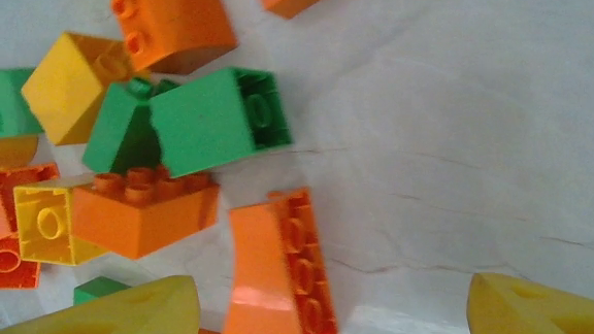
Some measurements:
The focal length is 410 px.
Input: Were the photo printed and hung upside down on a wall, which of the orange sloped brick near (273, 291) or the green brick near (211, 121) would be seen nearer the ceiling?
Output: the orange sloped brick
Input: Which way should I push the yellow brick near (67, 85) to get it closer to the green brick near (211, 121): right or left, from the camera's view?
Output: right
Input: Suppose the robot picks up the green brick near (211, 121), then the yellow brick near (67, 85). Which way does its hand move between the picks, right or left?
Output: left
